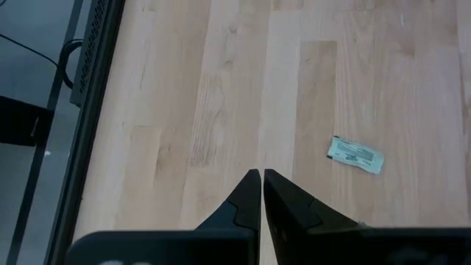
The depth of the packet at (x=355, y=154) is 28.3 cm.
With the gripper as reference, the packet at (x=355, y=154) sits to the right.
